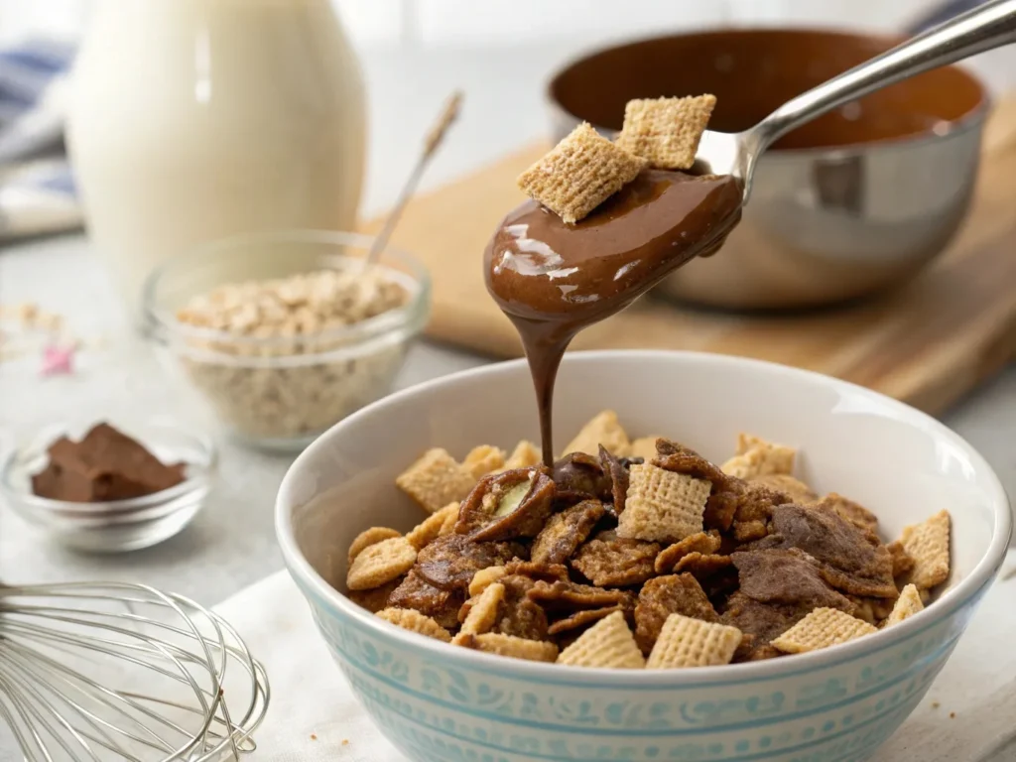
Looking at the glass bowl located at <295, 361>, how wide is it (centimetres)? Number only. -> 8.1
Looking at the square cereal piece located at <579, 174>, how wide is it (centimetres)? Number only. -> 1.7
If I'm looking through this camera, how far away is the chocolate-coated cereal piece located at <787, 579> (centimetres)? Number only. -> 43.4
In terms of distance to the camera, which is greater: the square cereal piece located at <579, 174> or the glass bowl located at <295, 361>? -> glass bowl
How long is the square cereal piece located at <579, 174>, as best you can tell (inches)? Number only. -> 1.0
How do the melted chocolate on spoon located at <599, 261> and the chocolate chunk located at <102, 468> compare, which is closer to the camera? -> melted chocolate on spoon
